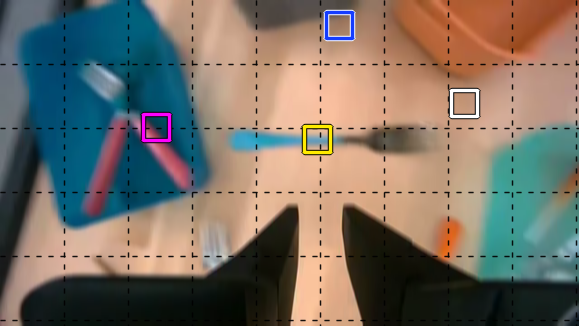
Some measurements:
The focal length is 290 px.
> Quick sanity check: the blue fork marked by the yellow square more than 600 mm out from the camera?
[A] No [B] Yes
A
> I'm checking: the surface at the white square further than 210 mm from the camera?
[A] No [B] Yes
B
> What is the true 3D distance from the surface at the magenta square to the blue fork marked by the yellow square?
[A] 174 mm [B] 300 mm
A
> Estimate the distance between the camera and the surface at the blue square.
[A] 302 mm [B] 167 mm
A
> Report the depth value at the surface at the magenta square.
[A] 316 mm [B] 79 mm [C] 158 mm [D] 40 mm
A
